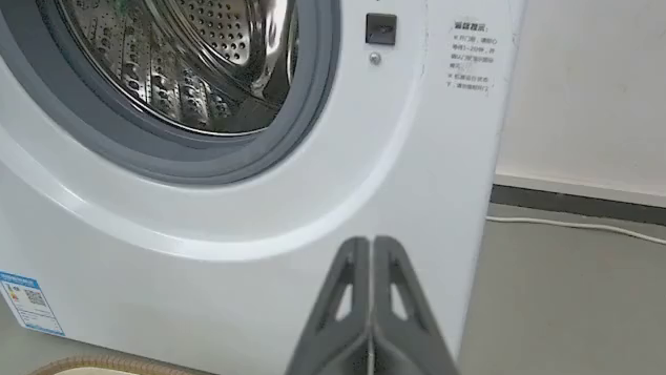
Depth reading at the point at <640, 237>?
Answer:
Depth: 907 mm.
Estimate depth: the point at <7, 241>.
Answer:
627 mm from the camera.
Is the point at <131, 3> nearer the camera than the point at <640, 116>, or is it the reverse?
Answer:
That would be the point at <131, 3>.
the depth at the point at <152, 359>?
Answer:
Looks like 710 mm.
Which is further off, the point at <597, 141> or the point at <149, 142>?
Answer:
The point at <597, 141> is the more distant one.
